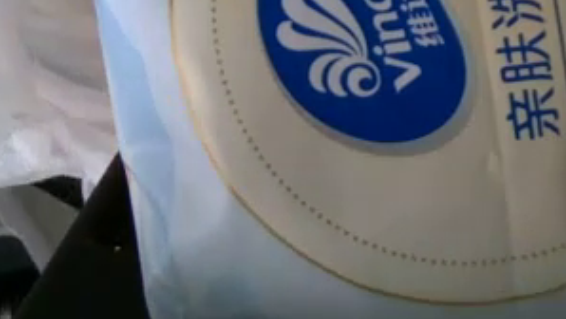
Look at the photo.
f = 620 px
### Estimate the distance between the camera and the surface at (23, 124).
The distance from the camera to the surface at (23, 124) comes out to 0.273 m.

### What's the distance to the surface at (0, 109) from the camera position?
The range from the camera to the surface at (0, 109) is 0.268 m.

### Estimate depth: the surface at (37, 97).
The surface at (37, 97) lies at roughly 0.271 m from the camera.

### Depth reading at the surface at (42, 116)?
The distance between the lens and the surface at (42, 116) is 0.273 m.

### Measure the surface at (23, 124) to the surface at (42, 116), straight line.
The straight-line distance between the surface at (23, 124) and the surface at (42, 116) is 0.008 m.

